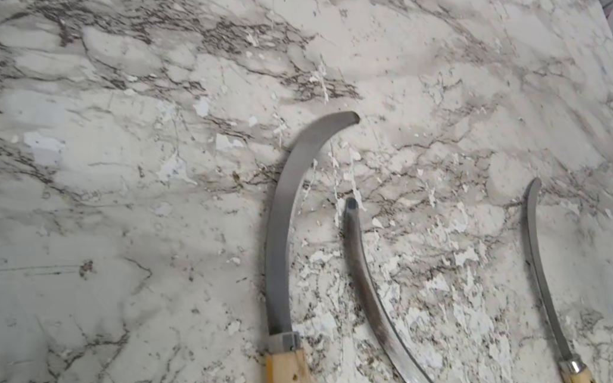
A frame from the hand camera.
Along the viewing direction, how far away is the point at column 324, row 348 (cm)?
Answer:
Somewhere near 22.9 centimetres.
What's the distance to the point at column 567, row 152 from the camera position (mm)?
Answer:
439 millimetres, roughly.
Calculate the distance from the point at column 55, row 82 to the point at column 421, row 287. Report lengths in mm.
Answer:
245 millimetres
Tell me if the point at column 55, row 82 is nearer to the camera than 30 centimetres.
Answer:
yes
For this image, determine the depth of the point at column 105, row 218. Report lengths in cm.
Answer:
Approximately 19.8 centimetres.
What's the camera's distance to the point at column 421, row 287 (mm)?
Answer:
Roughly 276 millimetres from the viewpoint.
